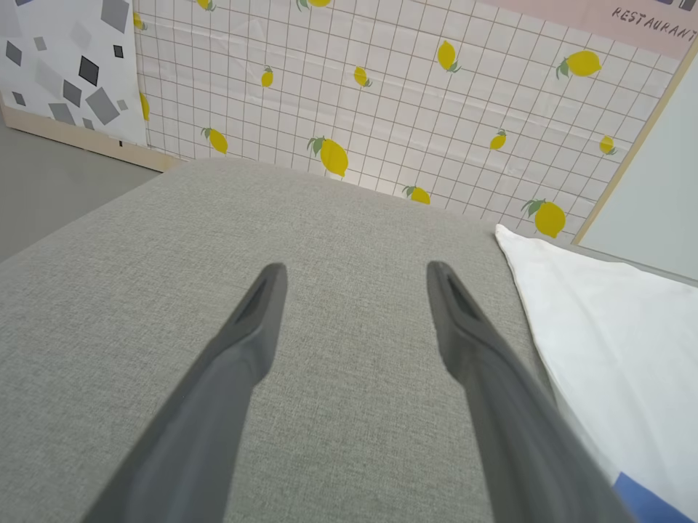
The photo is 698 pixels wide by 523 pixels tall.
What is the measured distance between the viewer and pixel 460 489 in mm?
178

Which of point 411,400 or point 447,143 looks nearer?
point 411,400

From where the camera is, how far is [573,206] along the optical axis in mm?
872

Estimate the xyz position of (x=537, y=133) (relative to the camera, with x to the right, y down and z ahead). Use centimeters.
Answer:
(43.5, -29.6, 79.8)

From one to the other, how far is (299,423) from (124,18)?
1086 mm

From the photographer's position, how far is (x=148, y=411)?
17.9 cm

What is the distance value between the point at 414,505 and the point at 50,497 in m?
0.162

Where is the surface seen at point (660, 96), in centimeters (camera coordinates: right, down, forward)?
(65.8, -34.9, 71.2)

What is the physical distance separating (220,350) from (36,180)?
1229 millimetres

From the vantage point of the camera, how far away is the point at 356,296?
26.9 centimetres

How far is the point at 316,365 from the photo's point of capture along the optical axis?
0.217 m

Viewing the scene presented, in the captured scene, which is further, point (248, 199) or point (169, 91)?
point (169, 91)

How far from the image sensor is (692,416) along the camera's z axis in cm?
23.7

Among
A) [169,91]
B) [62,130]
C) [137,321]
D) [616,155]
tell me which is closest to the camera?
[137,321]

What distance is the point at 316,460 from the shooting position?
0.177 meters

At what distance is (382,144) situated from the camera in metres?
0.886

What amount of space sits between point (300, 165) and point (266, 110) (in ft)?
0.542

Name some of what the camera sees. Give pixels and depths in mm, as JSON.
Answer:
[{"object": "wall", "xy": [387, 94], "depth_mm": 818}, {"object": "shirt", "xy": [663, 348], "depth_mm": 290}]
